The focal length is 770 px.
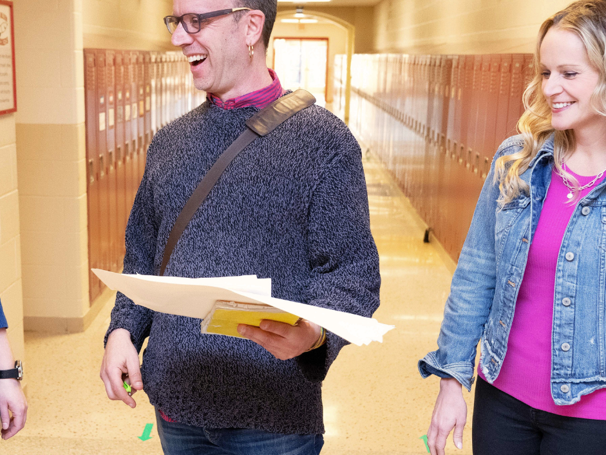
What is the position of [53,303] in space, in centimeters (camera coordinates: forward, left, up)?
(436, 144, -44)

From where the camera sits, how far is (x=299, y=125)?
4.54 ft

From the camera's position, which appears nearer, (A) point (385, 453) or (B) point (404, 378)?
(A) point (385, 453)

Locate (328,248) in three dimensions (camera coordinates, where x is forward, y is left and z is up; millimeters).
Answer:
(1359, -44, -37)

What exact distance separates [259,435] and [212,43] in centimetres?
72

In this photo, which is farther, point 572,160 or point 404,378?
point 404,378

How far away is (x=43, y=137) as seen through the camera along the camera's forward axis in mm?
4113

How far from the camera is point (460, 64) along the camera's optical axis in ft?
18.9

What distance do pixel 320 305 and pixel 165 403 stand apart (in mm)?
369

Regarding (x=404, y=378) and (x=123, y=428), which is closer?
(x=123, y=428)

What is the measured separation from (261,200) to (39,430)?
224 cm

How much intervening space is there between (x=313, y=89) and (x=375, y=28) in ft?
30.6

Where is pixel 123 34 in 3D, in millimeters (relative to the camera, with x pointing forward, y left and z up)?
(6485, 1525, 1641)

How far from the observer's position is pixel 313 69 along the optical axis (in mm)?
24397

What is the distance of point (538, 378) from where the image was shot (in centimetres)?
151

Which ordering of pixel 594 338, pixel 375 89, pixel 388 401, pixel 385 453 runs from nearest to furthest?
1. pixel 594 338
2. pixel 385 453
3. pixel 388 401
4. pixel 375 89

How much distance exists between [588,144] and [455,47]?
614 centimetres

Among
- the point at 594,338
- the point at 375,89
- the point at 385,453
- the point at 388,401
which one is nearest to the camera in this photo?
the point at 594,338

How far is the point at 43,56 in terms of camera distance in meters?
4.01

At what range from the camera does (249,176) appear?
1364 mm

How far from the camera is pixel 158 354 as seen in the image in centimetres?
144

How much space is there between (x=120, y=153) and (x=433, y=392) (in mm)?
2642

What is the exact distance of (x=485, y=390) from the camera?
5.29ft
